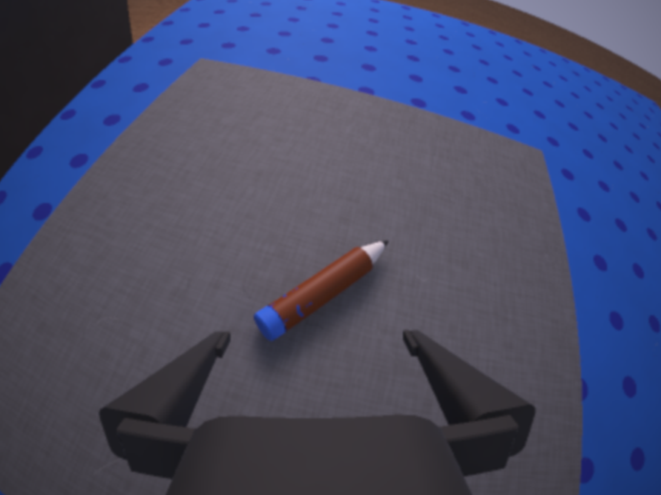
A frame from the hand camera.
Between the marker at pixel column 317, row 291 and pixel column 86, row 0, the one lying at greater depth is pixel column 86, row 0.
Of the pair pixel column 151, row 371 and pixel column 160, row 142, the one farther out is pixel column 160, row 142.
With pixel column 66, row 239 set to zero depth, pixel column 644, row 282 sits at 0.05 m.
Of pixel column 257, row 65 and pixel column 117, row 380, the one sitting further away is pixel column 257, row 65.
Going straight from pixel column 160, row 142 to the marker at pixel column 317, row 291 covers 0.18 m.
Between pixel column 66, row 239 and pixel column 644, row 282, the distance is 0.47 m.
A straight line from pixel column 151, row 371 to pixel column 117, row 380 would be 0.02 m long.
